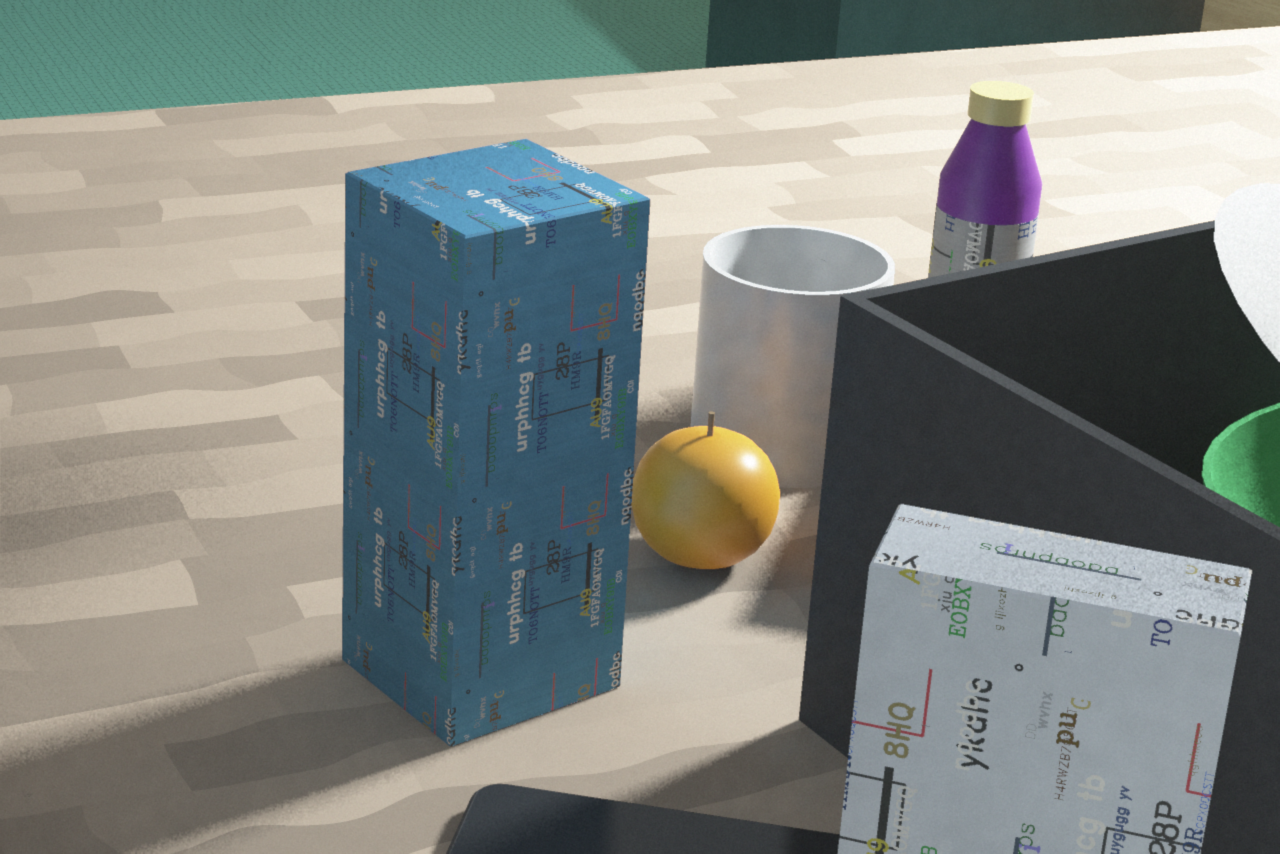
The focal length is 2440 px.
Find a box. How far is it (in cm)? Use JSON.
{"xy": [489, 431], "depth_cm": 83.2}
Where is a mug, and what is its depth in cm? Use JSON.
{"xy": [777, 336], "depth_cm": 105.6}
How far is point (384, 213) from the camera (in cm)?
83.1
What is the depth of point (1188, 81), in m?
1.709
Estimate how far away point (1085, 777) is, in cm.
63.6
